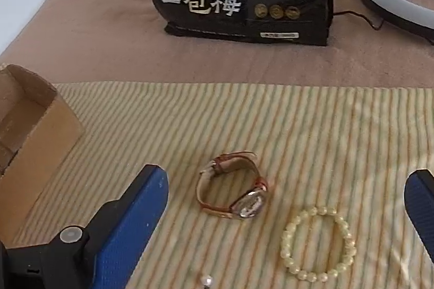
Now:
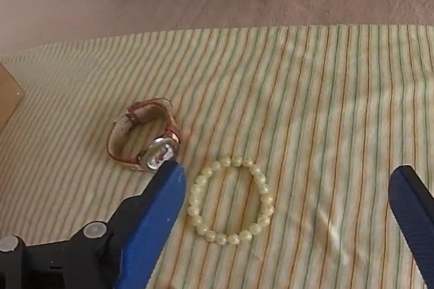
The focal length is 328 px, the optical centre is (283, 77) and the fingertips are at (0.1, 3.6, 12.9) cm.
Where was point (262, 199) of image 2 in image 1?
[345, 242]
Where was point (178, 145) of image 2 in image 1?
[265, 195]
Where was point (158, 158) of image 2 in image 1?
[249, 207]
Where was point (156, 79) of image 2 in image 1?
[234, 131]
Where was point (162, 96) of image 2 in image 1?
[245, 149]
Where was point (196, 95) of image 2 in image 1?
[278, 150]
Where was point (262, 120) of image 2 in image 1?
[341, 175]
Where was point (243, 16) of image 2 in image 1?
[310, 74]
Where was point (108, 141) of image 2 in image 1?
[194, 188]
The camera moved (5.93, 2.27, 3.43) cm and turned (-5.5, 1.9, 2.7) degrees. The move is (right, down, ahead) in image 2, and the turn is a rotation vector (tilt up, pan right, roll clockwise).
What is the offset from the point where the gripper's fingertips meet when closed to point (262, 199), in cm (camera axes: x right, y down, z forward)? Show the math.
Same point in image 1: (345, 242)
Lens distortion: too large to triangulate
Estimated depth ≈ 20.0 cm
Right of the camera ≈ -1.3 cm
Down from the camera ≈ 7.8 cm
From the fingertips = (right, down, depth) - fingertips = (-1.3, 7.8, 20.0) - (0.1, 3.6, 12.9) = (-1.4, 4.2, 7.1) cm
Between the fingers? no
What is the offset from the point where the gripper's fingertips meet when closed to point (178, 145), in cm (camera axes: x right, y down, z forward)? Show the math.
Same point in image 1: (265, 195)
Lens distortion: too large to triangulate
Estimated depth ≈ 22.9 cm
Right of the camera ≈ -7.7 cm
Down from the camera ≈ 5.0 cm
From the fingertips = (right, down, depth) - fingertips = (-7.7, 5.0, 22.9) - (0.1, 3.6, 12.9) = (-7.8, 1.4, 10.0) cm
Between the fingers? no
